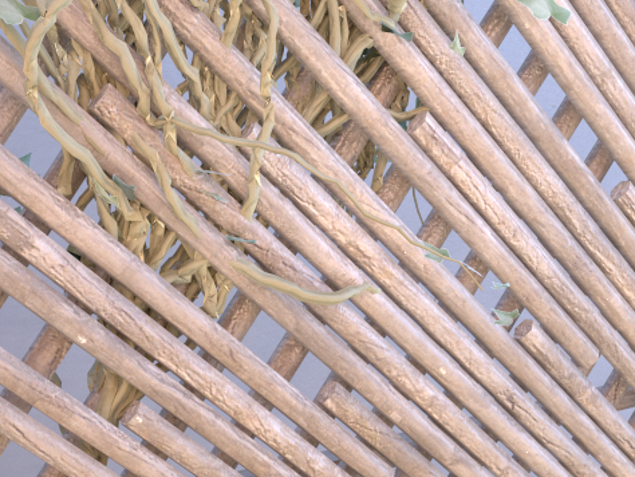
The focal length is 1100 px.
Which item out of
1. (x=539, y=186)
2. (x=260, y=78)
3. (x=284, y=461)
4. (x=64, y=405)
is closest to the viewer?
(x=64, y=405)

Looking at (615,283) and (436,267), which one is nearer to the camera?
(436,267)

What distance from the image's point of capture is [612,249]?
61.2 inches

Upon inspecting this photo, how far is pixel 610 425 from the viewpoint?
1558 mm

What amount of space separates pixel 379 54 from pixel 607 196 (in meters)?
0.36

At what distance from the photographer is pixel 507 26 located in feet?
5.05

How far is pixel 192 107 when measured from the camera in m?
1.27

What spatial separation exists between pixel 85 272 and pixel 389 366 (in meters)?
0.38

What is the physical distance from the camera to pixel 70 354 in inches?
103

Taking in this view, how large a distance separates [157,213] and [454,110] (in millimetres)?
391

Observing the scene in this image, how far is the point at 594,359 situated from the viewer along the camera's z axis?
1537mm

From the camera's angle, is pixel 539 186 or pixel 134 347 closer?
pixel 134 347

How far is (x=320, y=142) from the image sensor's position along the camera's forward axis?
1.34 m

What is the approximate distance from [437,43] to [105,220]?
1.46 ft

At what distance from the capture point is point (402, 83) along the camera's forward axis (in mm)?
1458

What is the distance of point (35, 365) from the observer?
4.05 ft

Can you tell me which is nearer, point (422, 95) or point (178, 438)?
point (178, 438)

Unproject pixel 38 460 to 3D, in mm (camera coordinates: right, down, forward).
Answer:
(-643, 492, 2585)

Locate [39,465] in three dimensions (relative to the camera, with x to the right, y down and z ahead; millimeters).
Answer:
(-641, 505, 2585)

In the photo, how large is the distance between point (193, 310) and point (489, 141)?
0.44 metres

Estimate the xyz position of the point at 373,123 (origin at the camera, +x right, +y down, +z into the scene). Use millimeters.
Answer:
(65, -120, 1374)

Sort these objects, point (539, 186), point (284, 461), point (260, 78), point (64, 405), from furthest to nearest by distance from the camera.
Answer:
point (539, 186)
point (284, 461)
point (260, 78)
point (64, 405)

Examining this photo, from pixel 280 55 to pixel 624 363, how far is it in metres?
0.61
